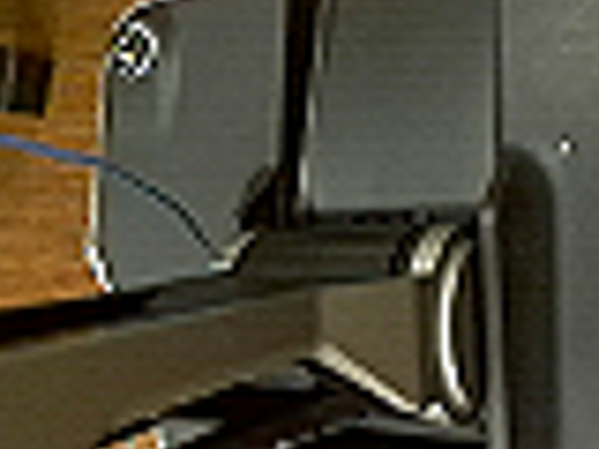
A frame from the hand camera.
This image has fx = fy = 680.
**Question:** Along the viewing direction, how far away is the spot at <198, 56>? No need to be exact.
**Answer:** 64 centimetres

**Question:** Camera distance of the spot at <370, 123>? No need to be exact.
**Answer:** 56 centimetres

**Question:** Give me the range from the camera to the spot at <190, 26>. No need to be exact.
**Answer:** 65 centimetres

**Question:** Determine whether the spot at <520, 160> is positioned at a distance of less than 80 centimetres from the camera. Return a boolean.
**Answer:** true

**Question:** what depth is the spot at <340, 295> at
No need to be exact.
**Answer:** 34 centimetres

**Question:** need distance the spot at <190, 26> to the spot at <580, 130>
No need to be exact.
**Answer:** 39 centimetres

